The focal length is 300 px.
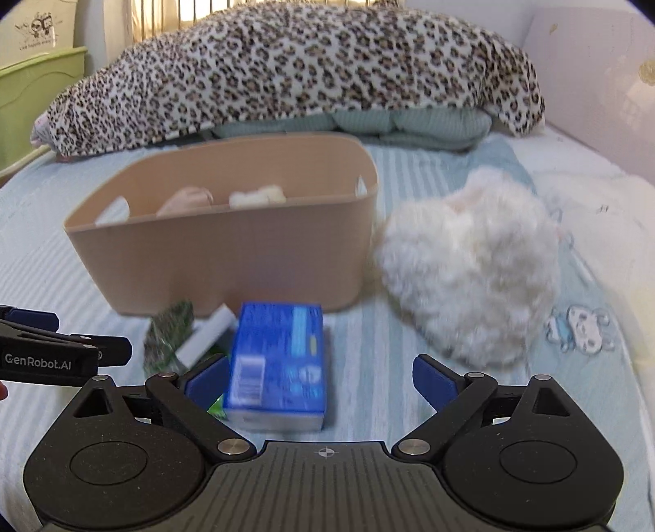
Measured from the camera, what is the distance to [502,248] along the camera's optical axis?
178mm

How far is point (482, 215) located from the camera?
20.0cm

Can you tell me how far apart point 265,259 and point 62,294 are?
1.001 feet

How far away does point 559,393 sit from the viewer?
6.9cm

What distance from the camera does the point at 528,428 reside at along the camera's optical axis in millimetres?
56

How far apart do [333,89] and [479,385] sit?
0.660 m

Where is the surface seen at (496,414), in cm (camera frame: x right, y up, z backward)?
(5.3, -4.0, -7.9)

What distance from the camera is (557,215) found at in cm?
39.9

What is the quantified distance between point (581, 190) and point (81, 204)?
2.383ft

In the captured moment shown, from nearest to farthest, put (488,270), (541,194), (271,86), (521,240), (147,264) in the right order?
(521,240)
(488,270)
(147,264)
(541,194)
(271,86)

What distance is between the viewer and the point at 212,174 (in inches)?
14.40

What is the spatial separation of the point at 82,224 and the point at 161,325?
0.159 m

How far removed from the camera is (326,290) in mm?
258

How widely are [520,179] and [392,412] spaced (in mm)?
518

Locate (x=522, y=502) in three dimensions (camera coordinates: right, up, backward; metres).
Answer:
(0.035, -0.038, -0.035)

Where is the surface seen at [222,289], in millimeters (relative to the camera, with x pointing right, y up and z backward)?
(-85, -2, -246)

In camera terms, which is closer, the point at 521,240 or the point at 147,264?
the point at 521,240

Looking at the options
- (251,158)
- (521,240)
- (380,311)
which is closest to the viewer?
(521,240)

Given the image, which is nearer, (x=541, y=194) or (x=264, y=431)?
(x=264, y=431)

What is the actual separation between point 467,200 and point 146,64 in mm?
861

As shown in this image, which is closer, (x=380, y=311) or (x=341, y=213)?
(x=341, y=213)

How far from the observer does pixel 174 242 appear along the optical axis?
0.207 meters

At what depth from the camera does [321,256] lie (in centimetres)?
23.0
